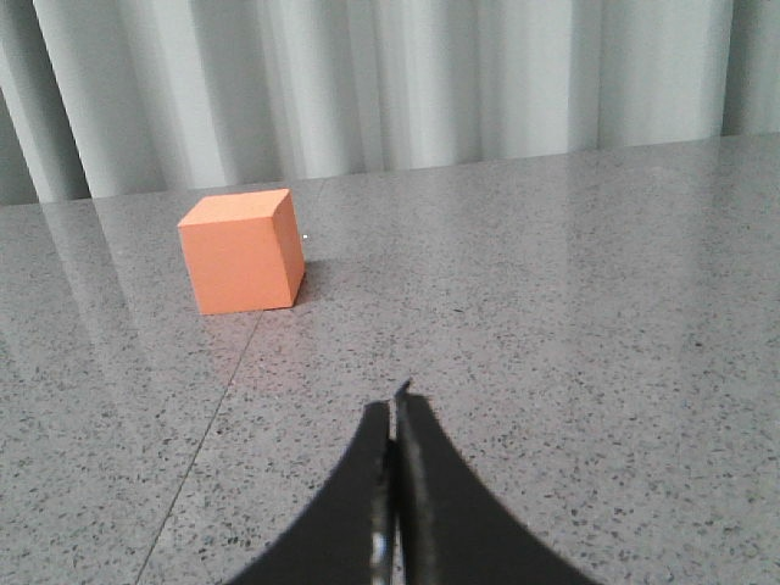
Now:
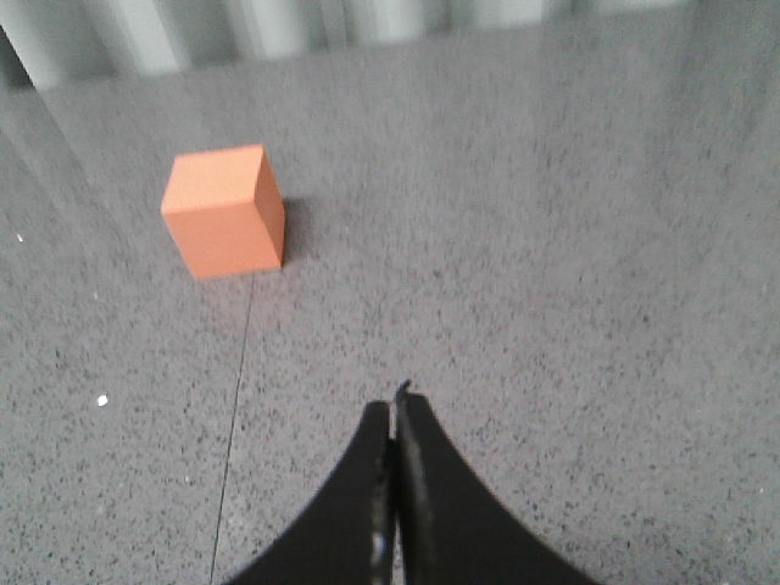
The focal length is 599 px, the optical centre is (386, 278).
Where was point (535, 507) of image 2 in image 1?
[574, 512]
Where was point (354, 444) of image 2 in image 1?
on the gripper
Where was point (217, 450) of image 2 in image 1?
[184, 451]
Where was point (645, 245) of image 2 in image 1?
[690, 289]
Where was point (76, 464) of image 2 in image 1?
[17, 461]
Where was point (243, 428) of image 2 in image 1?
[219, 432]
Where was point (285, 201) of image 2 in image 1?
[306, 261]
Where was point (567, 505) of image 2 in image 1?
[617, 511]
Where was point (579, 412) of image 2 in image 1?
[626, 423]
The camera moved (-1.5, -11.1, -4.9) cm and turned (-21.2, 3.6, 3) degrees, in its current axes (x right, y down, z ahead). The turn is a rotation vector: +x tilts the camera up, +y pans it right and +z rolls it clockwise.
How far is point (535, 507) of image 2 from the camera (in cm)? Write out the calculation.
In image 1: (574, 512)
Lens distortion: small
Without the rotation = (574, 512) rotated by (21.2, -3.6, -3) degrees = (528, 269)
Disparity in y = 269 - 507 = -238 px
Pixels from centre = 269 - 278 = -9 px
Depth = (focal length * move down - pixels from centre * move ahead) / disparity = (599 * (-11.1) - (-9) * (-4.9)) / (-238) = (-6648.9 - 44.1) / (-238) = -6693 / (-238) = 28.1 cm
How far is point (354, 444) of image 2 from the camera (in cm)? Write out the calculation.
In image 1: it moves with the camera, so can't triangulate
Depth: about 9.4 cm
